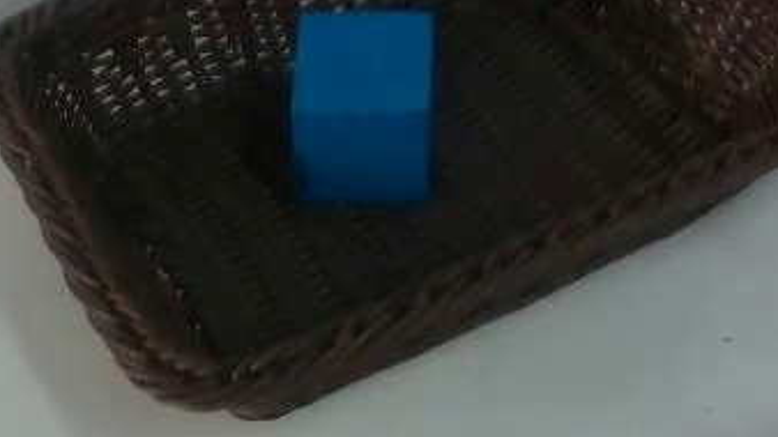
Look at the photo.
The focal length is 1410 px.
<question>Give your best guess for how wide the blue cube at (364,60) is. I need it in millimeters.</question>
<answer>48 millimeters</answer>
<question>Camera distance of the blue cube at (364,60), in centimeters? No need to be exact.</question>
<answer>50 centimeters</answer>
